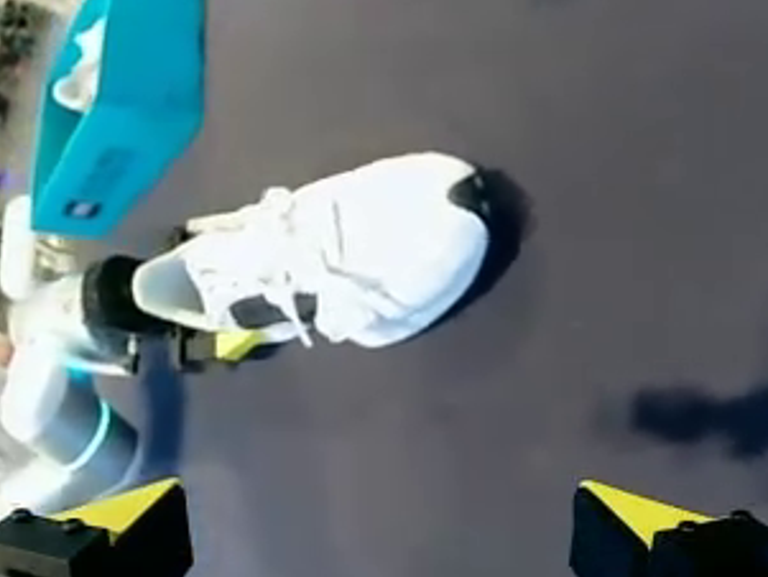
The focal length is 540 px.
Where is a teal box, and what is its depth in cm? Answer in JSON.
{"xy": [100, 154], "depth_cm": 58.6}
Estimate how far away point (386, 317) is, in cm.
31.9
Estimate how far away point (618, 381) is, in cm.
26.2
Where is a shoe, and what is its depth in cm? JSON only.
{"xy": [361, 256], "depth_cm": 30.4}
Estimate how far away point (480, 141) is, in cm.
32.8
